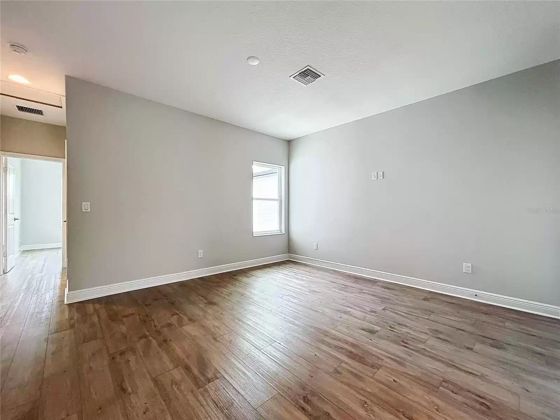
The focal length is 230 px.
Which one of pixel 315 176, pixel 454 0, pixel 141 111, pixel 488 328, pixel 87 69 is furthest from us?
pixel 315 176

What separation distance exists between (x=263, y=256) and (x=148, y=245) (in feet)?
7.25

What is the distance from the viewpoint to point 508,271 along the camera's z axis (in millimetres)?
2711

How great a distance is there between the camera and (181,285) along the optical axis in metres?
3.49

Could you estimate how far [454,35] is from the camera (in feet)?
6.93

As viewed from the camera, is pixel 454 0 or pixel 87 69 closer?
pixel 454 0

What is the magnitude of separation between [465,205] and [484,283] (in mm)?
985

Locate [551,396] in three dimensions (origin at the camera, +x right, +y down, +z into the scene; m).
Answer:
(1.66, 1.14, 1.40)

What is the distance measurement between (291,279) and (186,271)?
174 cm

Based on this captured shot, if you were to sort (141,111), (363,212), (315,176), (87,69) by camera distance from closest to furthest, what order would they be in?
(87,69), (141,111), (363,212), (315,176)

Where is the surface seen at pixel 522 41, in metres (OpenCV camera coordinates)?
(2.31, -1.60, 2.19)

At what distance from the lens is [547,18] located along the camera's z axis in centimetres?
192

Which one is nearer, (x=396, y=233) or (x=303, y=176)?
(x=396, y=233)

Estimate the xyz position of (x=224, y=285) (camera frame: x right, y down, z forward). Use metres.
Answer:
(-0.84, 1.14, 3.48)

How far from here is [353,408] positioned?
4.27 ft

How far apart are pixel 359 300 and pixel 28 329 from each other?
347 centimetres

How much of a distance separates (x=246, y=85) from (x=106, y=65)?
1.57 metres

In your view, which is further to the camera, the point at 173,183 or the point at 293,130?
the point at 293,130

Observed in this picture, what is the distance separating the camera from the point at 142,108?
133 inches

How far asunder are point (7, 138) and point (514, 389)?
22.3 ft

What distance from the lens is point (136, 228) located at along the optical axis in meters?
3.34

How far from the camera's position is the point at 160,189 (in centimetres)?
355

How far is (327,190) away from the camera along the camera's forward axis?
15.0ft
